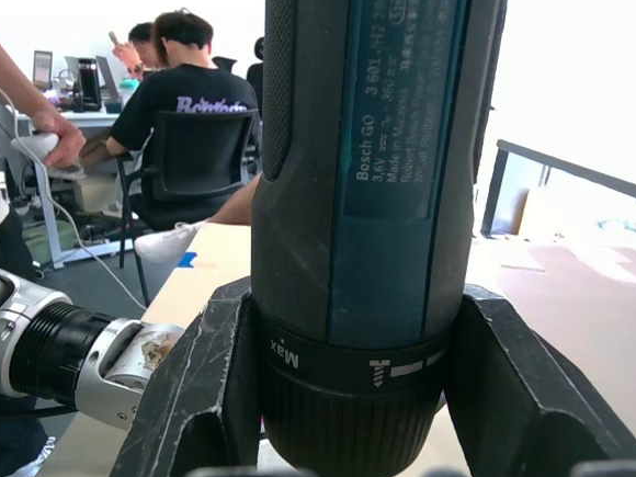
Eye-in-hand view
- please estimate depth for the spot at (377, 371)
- Around 6.9 centimetres
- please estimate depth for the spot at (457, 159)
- Around 6.2 centimetres
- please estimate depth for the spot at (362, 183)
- Around 6.1 centimetres
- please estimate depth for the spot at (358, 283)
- Around 6.4 centimetres
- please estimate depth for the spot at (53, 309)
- Around 25.7 centimetres
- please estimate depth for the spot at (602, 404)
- Around 5.8 centimetres
